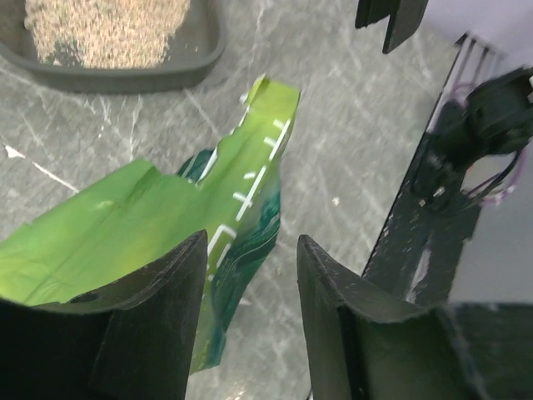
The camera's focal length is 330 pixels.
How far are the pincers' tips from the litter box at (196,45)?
406 mm
